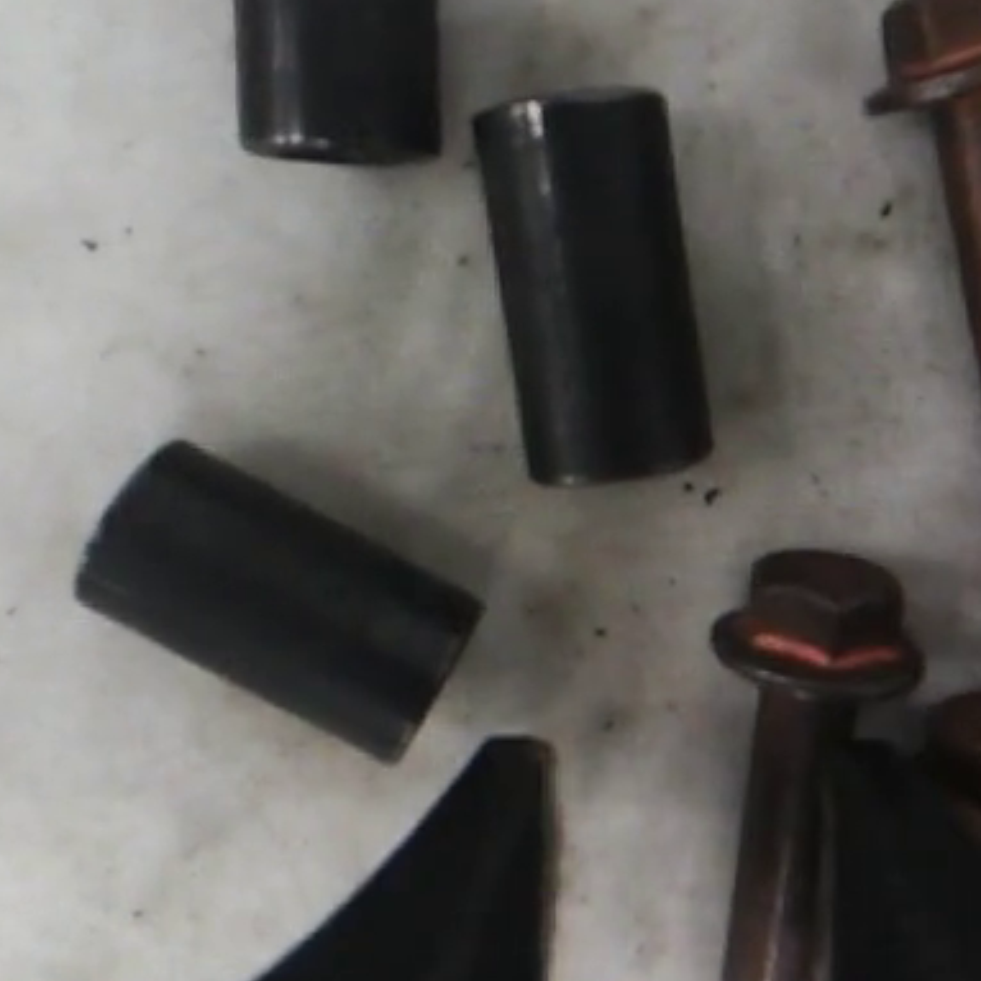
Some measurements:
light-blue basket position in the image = not in the image
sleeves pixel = (x=280, y=595)
